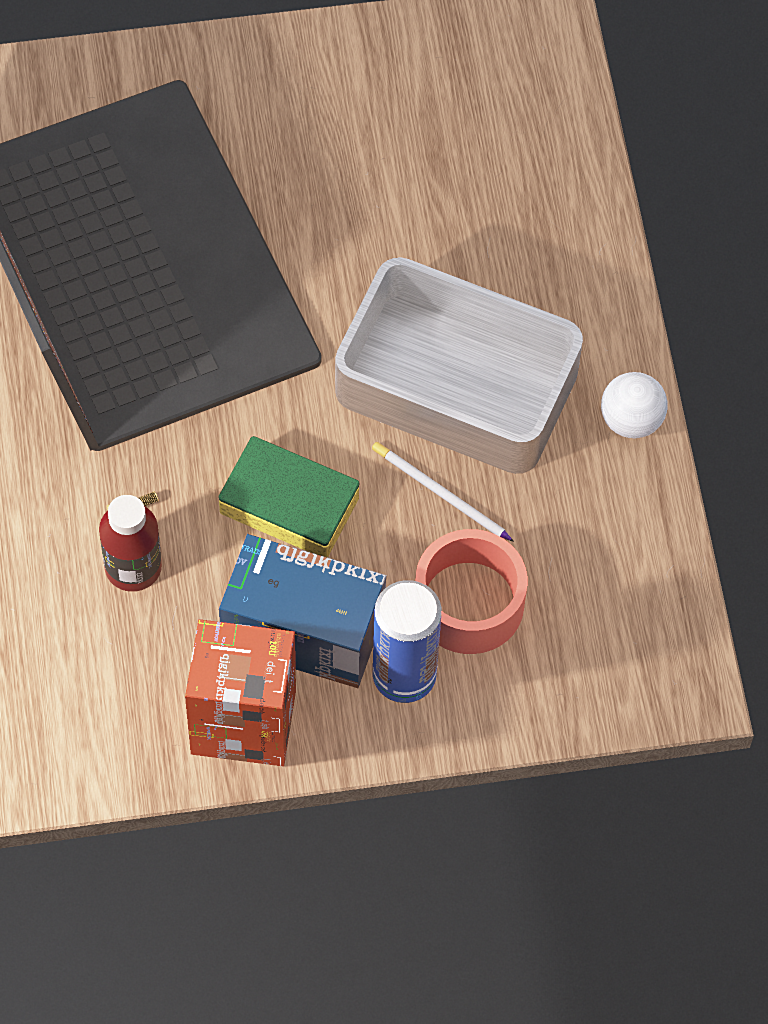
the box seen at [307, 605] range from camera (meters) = 2.60
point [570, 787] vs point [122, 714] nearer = point [122, 714]
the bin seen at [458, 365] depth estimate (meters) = 2.78
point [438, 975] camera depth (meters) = 3.47
